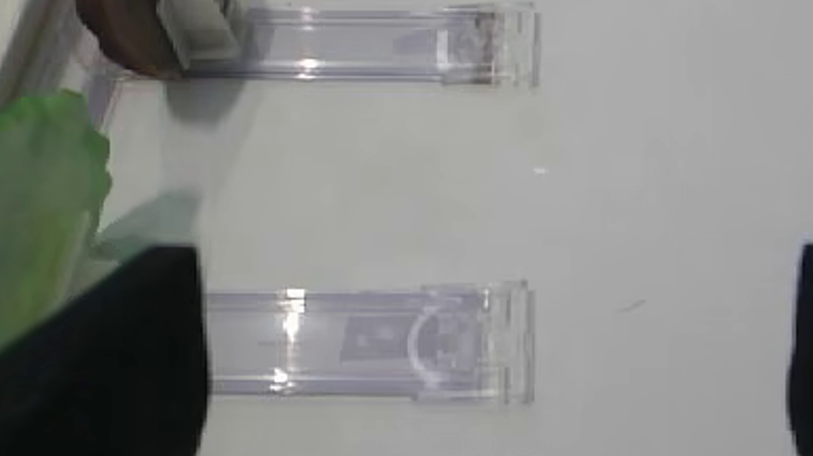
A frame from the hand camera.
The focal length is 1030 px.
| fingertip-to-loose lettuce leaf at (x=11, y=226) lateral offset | 13.2 centimetres left |
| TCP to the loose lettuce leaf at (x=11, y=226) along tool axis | 14.7 centimetres |
